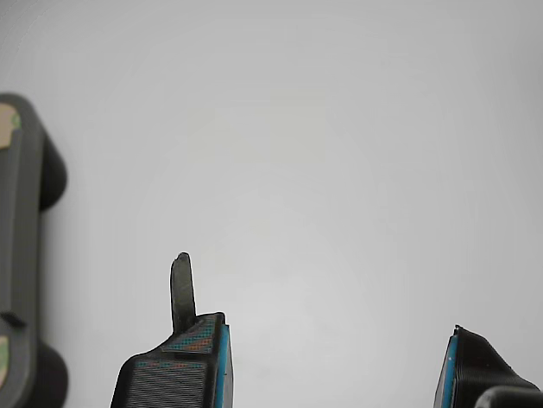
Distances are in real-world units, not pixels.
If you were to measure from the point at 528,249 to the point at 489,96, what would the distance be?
0.330 ft

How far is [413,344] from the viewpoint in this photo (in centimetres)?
27.1

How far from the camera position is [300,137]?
12.84 inches

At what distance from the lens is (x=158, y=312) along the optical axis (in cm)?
28.7

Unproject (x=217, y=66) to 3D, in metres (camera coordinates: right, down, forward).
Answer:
(-0.033, -0.083, 0.350)

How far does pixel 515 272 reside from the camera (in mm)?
284

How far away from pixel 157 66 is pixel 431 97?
0.545 feet

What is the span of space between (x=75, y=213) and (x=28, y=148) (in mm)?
61

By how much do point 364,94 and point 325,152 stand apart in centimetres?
4.7

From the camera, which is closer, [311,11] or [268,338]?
[268,338]

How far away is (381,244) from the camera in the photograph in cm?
29.5

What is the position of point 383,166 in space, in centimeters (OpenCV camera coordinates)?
(6.0, -2.0, 31.5)

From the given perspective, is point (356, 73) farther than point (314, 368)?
Yes

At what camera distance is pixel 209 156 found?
32.2cm

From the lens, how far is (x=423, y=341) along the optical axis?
0.889 feet

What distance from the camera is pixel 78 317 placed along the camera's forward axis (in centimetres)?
28.7

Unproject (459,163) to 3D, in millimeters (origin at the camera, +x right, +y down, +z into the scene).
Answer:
(104, -23, 314)

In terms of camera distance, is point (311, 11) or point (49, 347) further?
point (311, 11)

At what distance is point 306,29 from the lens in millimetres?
361

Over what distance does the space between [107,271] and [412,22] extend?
243 mm

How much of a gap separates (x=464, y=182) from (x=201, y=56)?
173 mm
